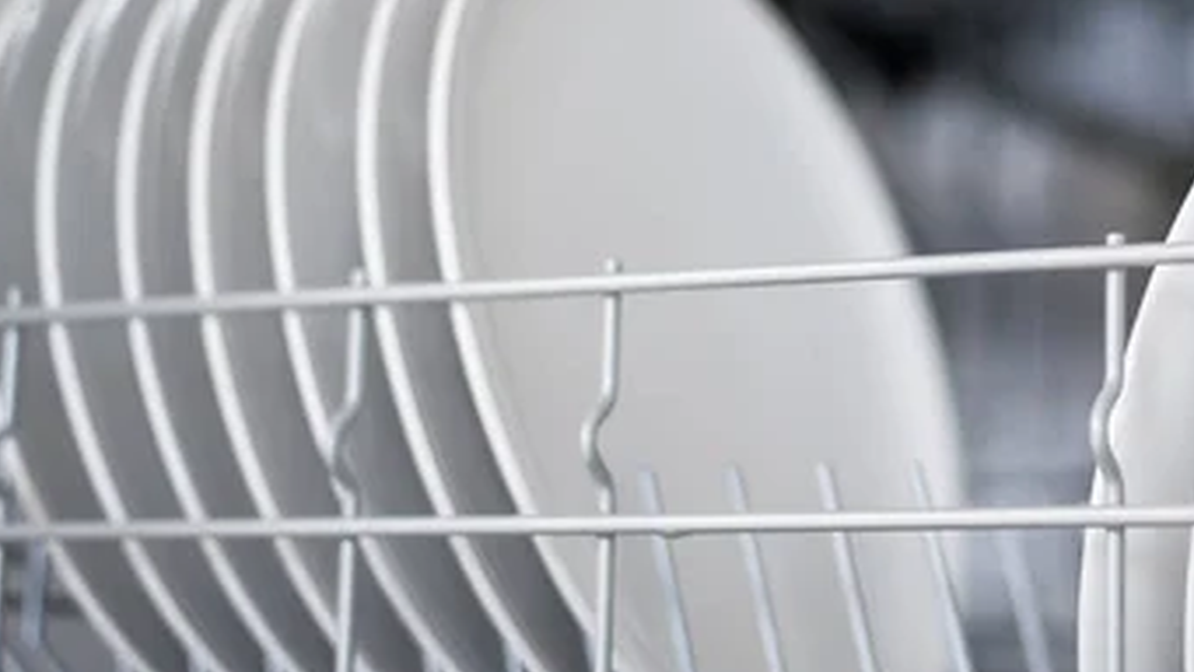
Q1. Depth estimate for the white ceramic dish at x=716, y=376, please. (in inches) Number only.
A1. 50.5

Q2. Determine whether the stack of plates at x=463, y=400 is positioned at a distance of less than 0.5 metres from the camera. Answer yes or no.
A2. no

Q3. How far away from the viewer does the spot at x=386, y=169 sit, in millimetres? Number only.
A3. 1198

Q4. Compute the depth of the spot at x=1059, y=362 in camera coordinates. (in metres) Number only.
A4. 1.603

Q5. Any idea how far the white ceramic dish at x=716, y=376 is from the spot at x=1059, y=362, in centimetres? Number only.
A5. 33.7

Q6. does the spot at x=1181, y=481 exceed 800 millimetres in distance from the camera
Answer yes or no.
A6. yes

